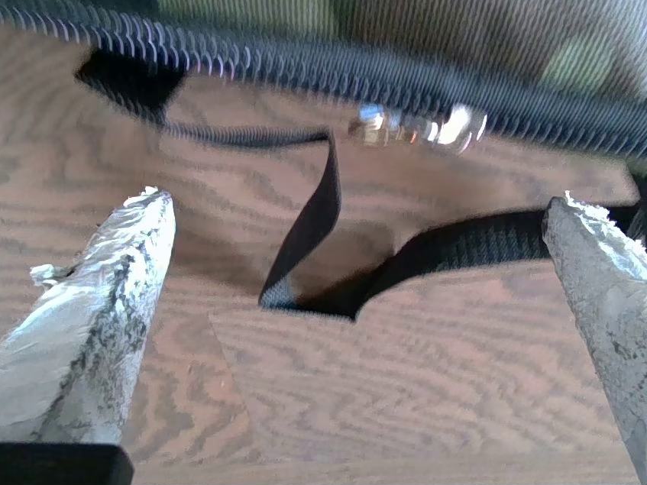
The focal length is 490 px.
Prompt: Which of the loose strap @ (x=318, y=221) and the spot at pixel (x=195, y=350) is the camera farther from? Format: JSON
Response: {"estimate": "spot at pixel (x=195, y=350)"}

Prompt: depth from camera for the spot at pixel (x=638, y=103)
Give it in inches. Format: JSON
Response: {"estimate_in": 2.9}

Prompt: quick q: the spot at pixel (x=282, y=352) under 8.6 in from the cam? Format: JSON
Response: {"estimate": false}

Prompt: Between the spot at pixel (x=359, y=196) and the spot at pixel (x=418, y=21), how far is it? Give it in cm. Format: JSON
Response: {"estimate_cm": 18.8}

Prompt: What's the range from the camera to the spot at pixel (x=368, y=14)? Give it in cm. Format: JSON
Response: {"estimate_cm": 7.1}

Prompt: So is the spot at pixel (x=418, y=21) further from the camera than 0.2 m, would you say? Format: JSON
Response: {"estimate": false}

